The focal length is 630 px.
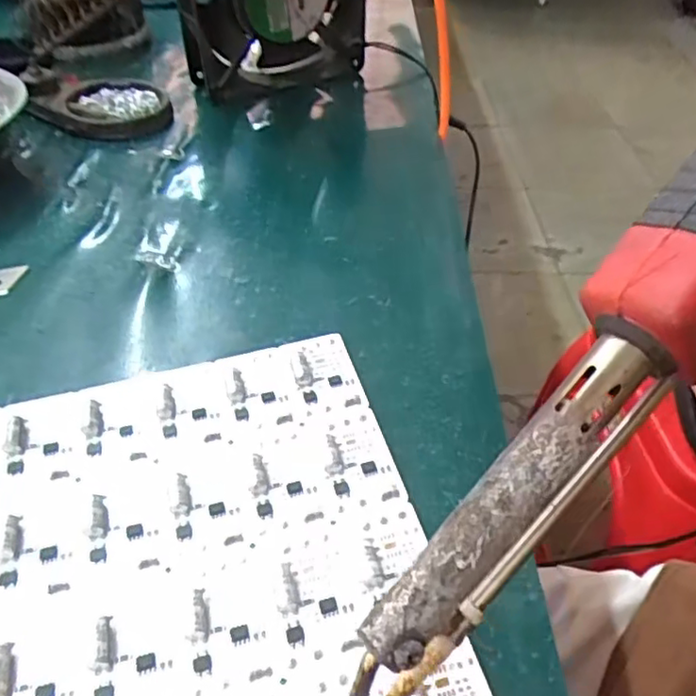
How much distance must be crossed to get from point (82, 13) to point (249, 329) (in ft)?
0.871

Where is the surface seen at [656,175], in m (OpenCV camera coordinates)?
(0.815, -0.454, 1.668)

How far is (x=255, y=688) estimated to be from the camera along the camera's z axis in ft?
0.546

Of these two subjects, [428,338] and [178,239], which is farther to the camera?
[178,239]

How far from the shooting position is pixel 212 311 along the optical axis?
278mm

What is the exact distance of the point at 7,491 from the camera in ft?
0.681

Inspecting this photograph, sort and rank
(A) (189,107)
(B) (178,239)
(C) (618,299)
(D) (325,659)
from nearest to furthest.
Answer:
(C) (618,299), (D) (325,659), (B) (178,239), (A) (189,107)

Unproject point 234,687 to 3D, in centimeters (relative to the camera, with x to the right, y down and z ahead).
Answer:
(-3.0, 9.0, 16.7)

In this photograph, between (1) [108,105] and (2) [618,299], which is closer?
(2) [618,299]

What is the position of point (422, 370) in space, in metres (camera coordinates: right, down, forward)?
(0.030, 0.009, 0.253)

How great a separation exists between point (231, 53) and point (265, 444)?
0.327 m

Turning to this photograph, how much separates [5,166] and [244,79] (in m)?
0.167

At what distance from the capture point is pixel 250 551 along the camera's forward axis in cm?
19.3

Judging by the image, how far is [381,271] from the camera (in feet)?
0.973

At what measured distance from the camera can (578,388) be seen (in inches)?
5.36

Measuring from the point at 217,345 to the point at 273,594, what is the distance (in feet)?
0.367

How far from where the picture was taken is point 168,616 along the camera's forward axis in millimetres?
180

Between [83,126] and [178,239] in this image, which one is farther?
[83,126]

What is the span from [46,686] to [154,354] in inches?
4.91

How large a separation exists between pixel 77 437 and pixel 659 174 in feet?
5.929

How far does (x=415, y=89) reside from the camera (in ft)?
1.507

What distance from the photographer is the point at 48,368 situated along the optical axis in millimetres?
252

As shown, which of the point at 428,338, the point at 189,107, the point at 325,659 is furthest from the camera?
the point at 189,107
